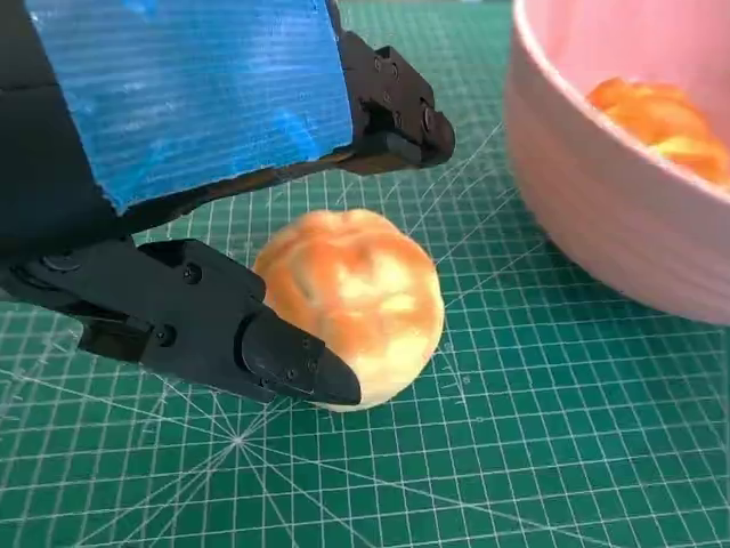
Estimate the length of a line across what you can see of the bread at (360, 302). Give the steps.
Real size ~ 7.2 cm
Endpoints: (311, 212), (406, 386)
Size in the image = sqrt((406 - 311)**2 + (386 - 212)**2) = 198 px
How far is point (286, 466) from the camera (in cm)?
16.0
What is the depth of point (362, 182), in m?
0.246
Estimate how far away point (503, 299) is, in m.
0.208
